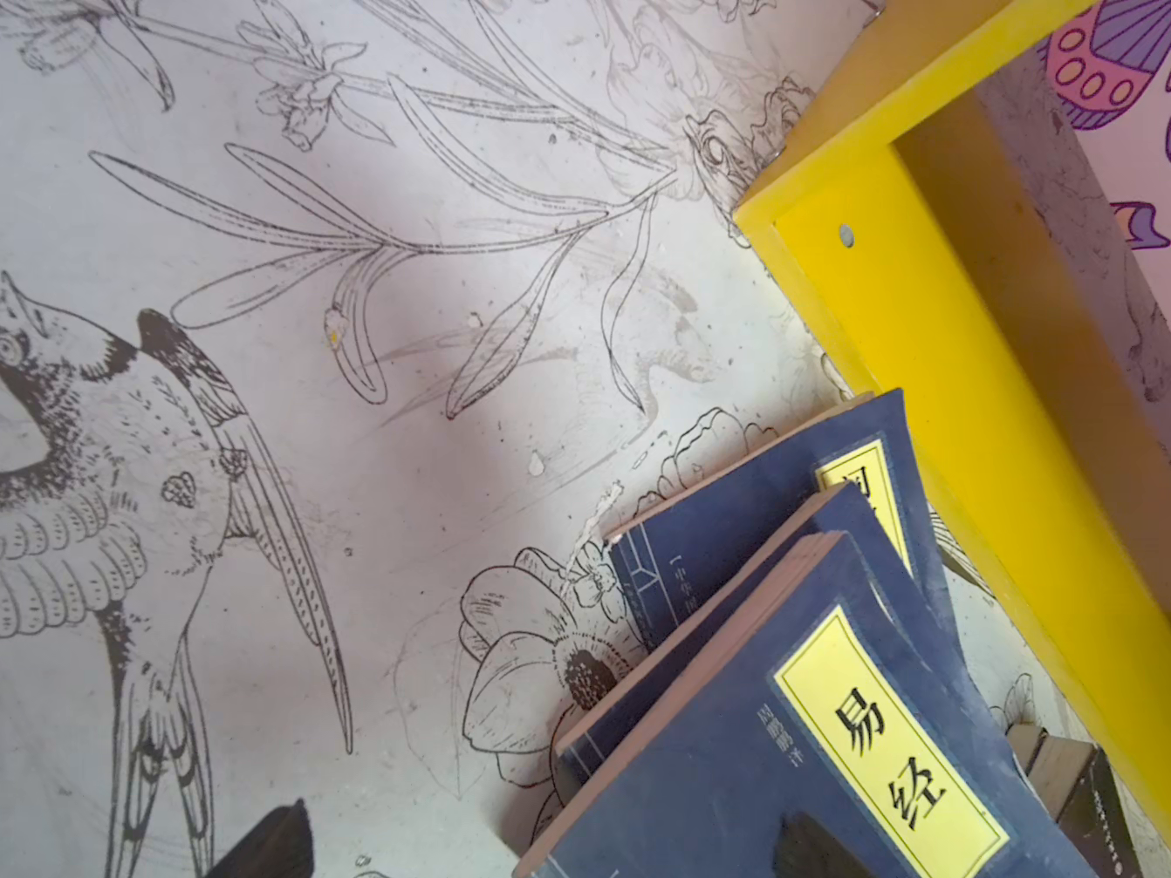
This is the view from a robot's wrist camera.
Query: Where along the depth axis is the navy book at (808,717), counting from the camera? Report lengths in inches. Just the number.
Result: 6.9
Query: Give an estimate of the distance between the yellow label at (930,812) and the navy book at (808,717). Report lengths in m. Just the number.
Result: 0.053
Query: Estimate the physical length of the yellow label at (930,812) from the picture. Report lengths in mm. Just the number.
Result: 91
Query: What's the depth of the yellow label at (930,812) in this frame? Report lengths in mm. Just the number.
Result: 184
